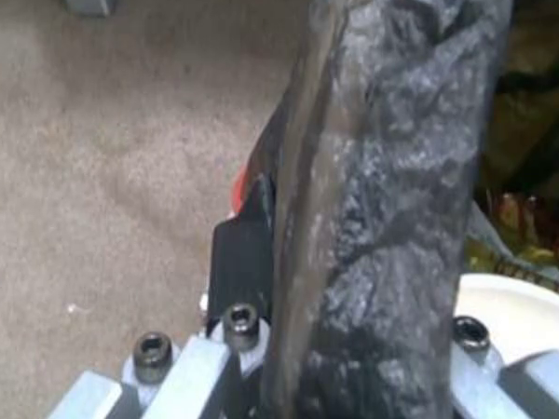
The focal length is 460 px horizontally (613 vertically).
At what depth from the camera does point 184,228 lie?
1.532ft

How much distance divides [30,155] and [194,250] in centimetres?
19.6

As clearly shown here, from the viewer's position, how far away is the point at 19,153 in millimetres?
462

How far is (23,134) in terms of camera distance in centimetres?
47.2

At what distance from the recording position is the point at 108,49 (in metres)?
0.538

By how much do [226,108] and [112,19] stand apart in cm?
17.6

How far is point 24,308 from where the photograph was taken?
0.402 meters

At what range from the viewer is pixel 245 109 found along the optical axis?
542 millimetres

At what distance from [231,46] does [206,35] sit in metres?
0.034

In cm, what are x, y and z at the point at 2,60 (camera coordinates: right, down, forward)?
(-32.9, -13.3, 50.4)

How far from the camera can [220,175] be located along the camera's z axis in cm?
50.1

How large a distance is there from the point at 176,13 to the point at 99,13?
0.098 meters

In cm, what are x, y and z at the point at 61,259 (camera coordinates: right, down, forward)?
(-21.4, 3.7, 42.7)

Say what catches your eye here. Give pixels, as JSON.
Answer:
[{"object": "crinkled liner", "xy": [389, 209]}]

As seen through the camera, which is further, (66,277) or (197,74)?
(197,74)

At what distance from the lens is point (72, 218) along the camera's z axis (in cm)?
44.6
